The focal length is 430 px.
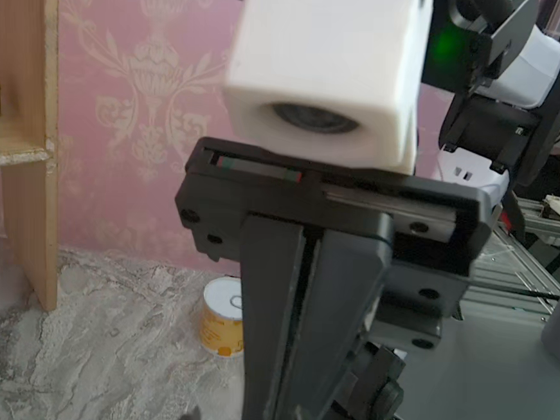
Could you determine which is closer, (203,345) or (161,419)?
(161,419)

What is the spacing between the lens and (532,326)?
782mm

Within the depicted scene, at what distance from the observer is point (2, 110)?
1.641ft

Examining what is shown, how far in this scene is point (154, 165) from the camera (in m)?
0.69

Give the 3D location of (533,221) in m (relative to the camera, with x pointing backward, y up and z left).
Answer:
(-1.145, -0.023, -0.629)

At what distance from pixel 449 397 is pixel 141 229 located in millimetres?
516

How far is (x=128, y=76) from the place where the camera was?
0.62 meters

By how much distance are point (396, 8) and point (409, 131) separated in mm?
27

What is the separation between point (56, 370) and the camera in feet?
1.58

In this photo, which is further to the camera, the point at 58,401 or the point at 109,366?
the point at 109,366

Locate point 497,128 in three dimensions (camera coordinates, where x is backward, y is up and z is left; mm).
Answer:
(-429, 74, -206)

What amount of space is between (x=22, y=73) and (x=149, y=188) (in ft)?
0.91

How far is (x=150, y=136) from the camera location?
66.3cm

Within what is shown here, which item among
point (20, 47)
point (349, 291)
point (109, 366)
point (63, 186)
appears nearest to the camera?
point (349, 291)

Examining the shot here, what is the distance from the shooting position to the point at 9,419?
0.42 meters

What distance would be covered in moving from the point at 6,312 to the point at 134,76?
1.137 feet

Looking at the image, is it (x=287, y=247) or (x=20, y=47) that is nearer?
(x=287, y=247)

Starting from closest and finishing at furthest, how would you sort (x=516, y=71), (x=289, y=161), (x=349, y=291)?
(x=349, y=291) → (x=289, y=161) → (x=516, y=71)

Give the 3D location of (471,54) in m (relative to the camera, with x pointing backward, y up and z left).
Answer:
(-0.222, 0.073, -0.095)

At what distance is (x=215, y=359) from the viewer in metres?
0.55

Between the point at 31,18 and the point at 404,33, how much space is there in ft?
1.52

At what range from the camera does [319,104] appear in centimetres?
7.0

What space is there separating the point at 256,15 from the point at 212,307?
0.50m
